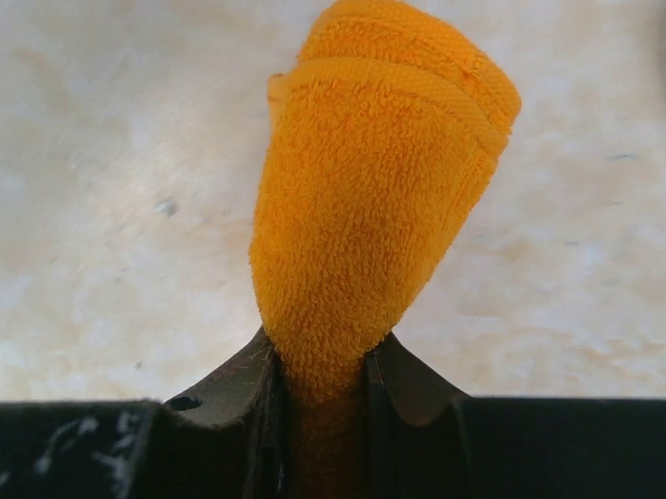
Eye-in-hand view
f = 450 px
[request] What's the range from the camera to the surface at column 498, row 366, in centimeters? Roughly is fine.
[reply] Roughly 29 cm.
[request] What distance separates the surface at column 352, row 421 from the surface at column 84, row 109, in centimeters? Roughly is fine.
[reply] Estimated: 18 cm.
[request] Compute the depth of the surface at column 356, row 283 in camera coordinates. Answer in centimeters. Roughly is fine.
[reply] That's 11 cm.
